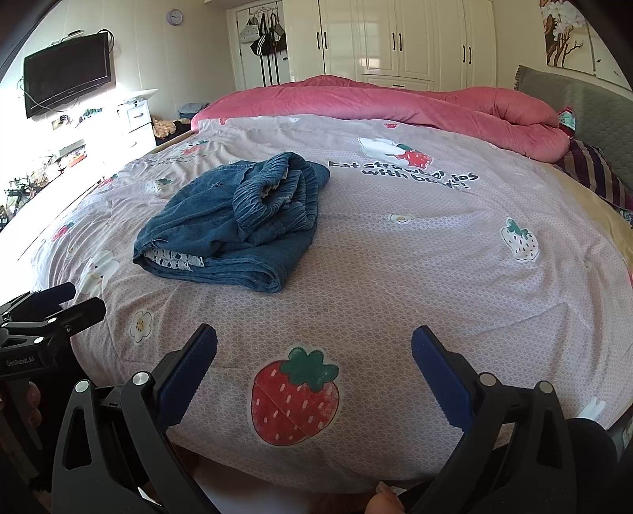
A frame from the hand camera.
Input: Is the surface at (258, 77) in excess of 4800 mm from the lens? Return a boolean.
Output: false
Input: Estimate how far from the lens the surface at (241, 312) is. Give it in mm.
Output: 177 mm
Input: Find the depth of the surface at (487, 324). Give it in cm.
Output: 14.1 cm
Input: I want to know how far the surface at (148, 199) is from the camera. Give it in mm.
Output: 362 mm
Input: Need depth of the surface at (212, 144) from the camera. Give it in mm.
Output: 590 mm
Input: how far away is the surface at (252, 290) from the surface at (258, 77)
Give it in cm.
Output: 365.2 cm
